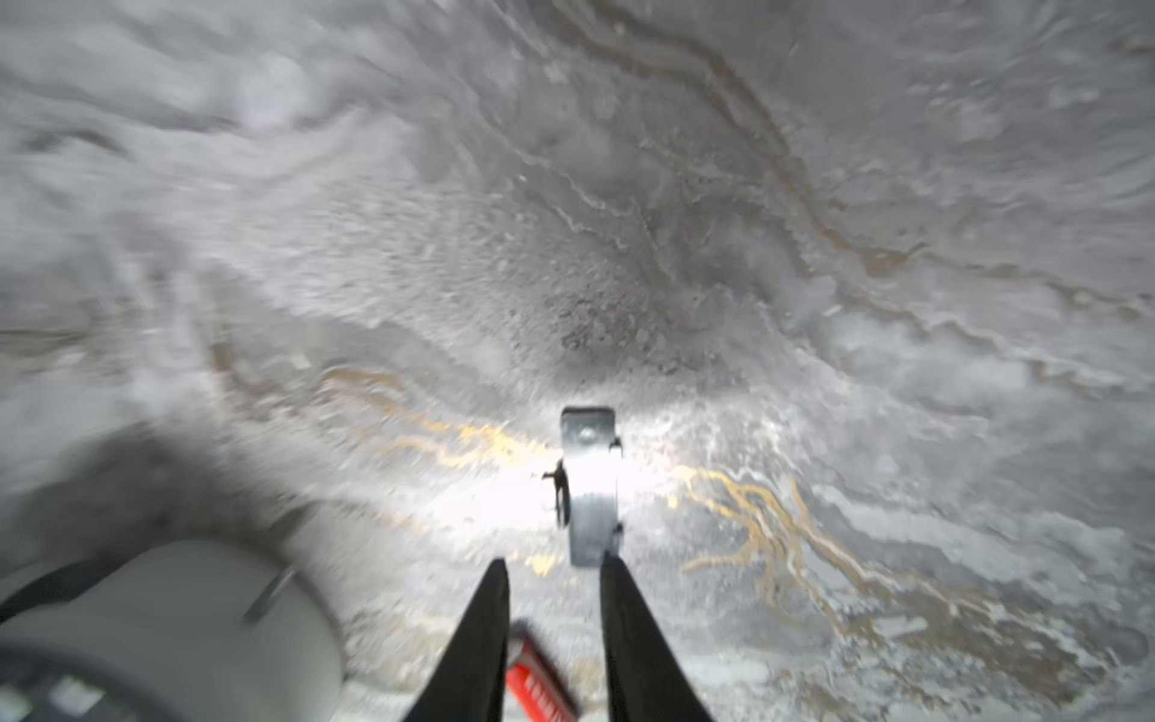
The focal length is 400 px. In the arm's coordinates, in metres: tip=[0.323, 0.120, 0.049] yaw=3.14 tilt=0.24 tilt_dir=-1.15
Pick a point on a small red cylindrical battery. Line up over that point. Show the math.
Small red cylindrical battery: pixel (531, 683)
Where the gripper would land: (575, 480)
Error right in the picture: about -0.016 m
Error up in the picture: about -0.077 m
Picture right, in the arm's axes = (cos(yaw), sin(yaw)) = (cos(3.14), sin(3.14)) = (-1.000, 0.002)
Picture up, in the arm's axes = (-sin(yaw), cos(yaw)) = (-0.002, -1.000)
Move = error right * picture right + error up * picture up = -0.016 * (-1.000, 0.002) + (-0.077) * (-0.002, -1.000) = (0.016, 0.077) m
New position = tip + move = (0.323, 0.120) + (0.016, 0.077) = (0.339, 0.197) m
Distance to move = sqrt(0.016^2 + 0.077^2) = 0.079 m
Lined up before moving (within 0.02 m)? 0.079 >= 0.02, so no
